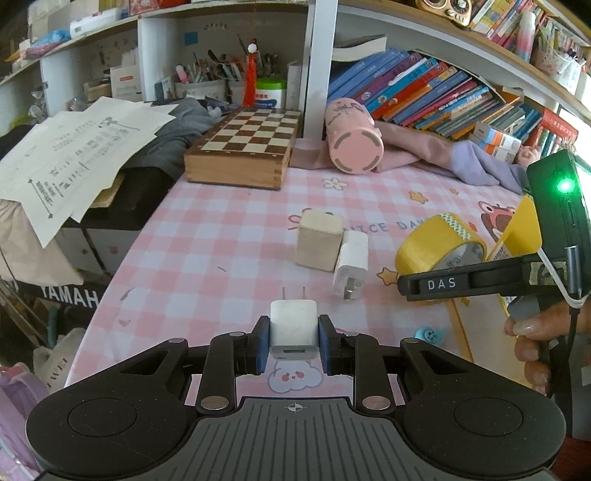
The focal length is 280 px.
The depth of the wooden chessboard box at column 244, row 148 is 0.376 metres.
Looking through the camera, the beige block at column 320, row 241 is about 0.260 metres away.
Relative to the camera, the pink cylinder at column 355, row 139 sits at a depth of 0.394 metres.
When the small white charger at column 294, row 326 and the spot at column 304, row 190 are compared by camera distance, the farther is the spot at column 304, row 190.
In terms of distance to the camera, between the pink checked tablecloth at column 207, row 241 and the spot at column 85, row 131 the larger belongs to the spot at column 85, row 131.
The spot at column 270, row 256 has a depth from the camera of 0.297 metres.
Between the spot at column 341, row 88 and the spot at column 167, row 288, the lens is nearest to the spot at column 167, row 288.
